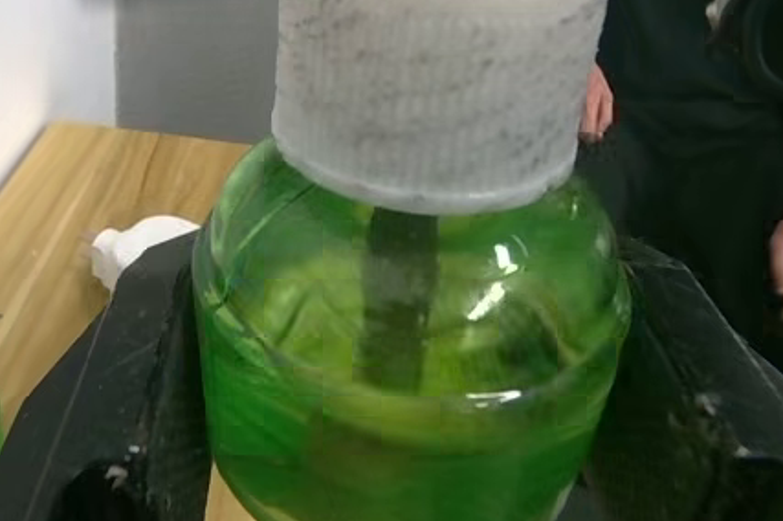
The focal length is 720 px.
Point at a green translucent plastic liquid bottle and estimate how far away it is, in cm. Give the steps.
Position in the image: (488, 351)
Opposite edges: (202, 343), (606, 395)
Size in the image = √((606 - 202)² + (395 - 343)²) = 407 px
Physical size ≈ 3.8 cm
Depth = focal length · physical size / size in the image = 720 · 3.8 / 407 = 6.7 cm
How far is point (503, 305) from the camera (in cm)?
6.3
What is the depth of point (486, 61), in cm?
5.4
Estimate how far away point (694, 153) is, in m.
0.87
